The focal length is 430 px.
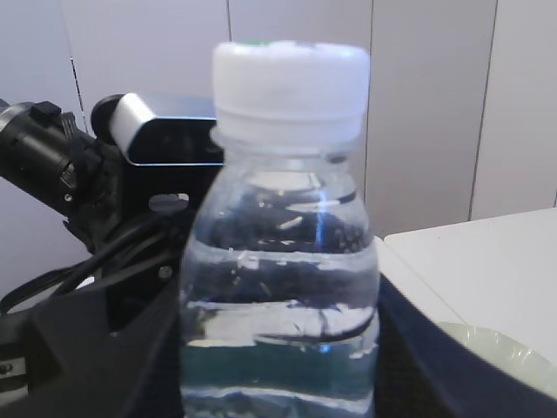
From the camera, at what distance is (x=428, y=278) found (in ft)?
2.642

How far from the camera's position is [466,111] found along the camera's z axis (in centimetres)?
146.1

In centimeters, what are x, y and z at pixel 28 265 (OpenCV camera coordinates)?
(-72.9, 20.9, 124.7)

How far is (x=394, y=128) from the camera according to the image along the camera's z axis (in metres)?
1.427

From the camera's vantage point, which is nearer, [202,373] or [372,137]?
[202,373]

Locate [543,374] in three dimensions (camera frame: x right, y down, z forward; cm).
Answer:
(32.1, 22.1, 52.4)

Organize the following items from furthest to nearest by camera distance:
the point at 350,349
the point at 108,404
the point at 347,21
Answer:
1. the point at 347,21
2. the point at 350,349
3. the point at 108,404

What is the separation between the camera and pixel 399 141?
1.449m

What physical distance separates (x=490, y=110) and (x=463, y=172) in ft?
0.785

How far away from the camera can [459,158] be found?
1532 millimetres

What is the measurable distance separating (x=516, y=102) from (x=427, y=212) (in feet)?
1.554

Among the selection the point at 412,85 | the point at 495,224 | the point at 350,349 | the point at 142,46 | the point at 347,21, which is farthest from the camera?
the point at 412,85

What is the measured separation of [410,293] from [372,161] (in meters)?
0.755

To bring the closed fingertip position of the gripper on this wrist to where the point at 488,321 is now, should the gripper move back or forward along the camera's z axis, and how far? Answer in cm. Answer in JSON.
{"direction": "forward", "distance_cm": 56.7}

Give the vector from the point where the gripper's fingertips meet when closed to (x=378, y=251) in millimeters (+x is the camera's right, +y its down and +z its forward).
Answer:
(208, 98, 784)

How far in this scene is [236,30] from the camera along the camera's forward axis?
1.181m

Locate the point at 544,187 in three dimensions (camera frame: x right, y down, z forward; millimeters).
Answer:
(797, -16, 1301)

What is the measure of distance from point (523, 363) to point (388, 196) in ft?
3.274

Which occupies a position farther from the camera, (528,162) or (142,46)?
(528,162)

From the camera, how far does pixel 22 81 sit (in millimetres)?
1107

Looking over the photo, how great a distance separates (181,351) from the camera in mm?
93

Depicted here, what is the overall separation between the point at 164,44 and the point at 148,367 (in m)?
1.189

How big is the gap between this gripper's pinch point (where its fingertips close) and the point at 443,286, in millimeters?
734

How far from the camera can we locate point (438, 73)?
1.386 m

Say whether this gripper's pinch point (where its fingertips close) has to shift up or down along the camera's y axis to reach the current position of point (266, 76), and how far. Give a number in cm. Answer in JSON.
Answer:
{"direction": "up", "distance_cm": 4.7}

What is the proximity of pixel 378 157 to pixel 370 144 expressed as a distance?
0.057 meters

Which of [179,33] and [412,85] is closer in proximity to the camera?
[179,33]
